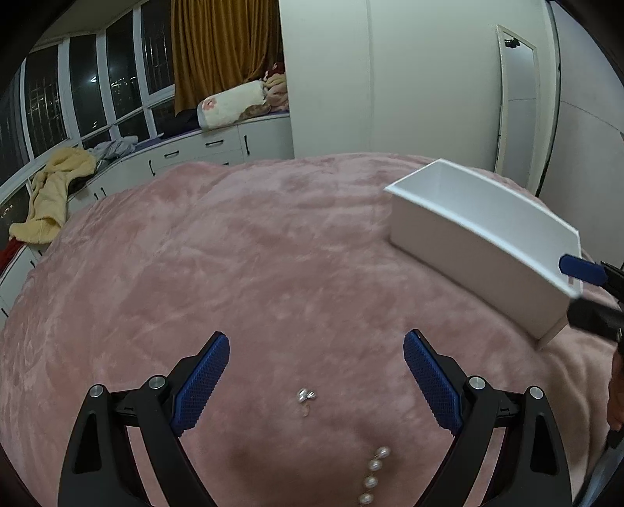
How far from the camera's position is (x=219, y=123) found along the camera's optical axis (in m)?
1.175

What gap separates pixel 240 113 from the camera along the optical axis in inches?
45.62

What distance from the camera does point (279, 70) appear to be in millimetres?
1117

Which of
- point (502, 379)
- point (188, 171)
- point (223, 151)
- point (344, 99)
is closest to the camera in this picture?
point (502, 379)

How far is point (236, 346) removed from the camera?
23.6cm

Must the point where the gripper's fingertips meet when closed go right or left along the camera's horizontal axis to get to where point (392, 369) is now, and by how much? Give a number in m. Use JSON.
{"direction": "right", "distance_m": 0.078}

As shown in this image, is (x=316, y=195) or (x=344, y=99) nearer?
(x=316, y=195)

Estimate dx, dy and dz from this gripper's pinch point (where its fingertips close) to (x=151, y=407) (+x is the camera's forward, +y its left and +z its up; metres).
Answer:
(-0.078, 0.051, -0.009)

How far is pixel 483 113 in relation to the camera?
880 mm

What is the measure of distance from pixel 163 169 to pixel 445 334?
188.1 cm

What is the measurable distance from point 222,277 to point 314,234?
0.154 metres

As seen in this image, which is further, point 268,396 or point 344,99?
point 344,99

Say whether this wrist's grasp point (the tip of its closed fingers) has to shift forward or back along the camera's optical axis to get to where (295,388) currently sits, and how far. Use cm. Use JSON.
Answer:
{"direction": "forward", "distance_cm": 7.6}

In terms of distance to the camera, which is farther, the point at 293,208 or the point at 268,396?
the point at 293,208

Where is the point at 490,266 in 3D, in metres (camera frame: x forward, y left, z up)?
(0.224, -0.205, 0.003)

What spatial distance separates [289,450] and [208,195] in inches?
19.59

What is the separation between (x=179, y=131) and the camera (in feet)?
4.260

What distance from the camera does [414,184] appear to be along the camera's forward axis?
0.329 metres

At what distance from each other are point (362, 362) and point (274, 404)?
0.095 metres

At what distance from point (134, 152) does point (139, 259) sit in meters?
1.700

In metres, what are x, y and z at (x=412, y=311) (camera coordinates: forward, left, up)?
(0.260, -0.115, -0.050)

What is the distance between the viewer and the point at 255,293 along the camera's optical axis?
0.288 metres

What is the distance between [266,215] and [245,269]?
13.5 cm

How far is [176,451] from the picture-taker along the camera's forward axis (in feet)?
0.132

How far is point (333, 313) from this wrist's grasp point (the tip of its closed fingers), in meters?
0.136

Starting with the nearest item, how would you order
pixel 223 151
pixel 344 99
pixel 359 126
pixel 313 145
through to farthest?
pixel 344 99
pixel 359 126
pixel 313 145
pixel 223 151

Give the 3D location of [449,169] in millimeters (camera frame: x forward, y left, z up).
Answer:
(345, -236, 174)
